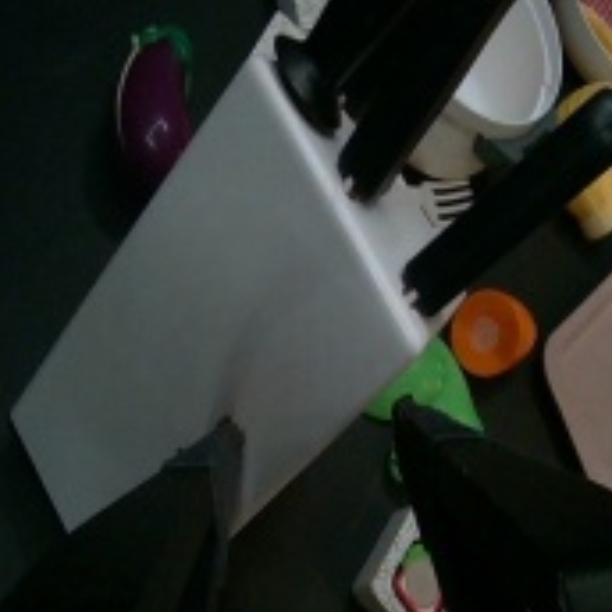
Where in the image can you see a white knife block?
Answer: (225, 300)
